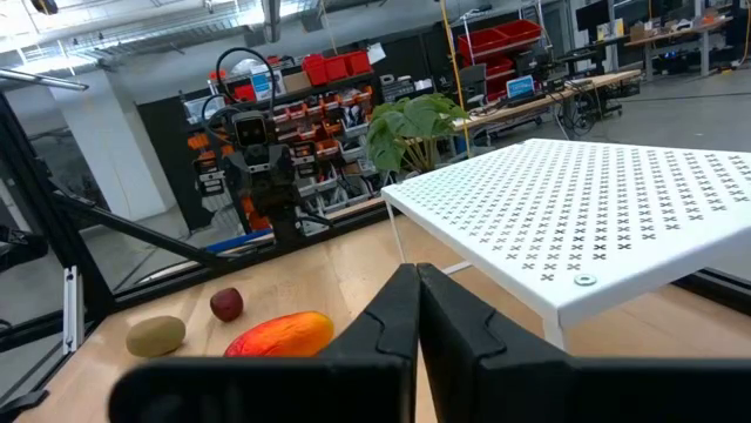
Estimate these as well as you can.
the fruit seen at (x=293, y=335) in-plane TCP correction	left: 96 millimeters; down: 198 millimeters
the white perforated stand seen at (x=584, y=221) lateral offset from jaws	right: 120 millimeters
fingers to the fruit seen at (x=293, y=335) forward along the tool axis	224 millimeters
the white perforated stand seen at (x=584, y=221) forward distance from tips along the tool axis	124 millimeters
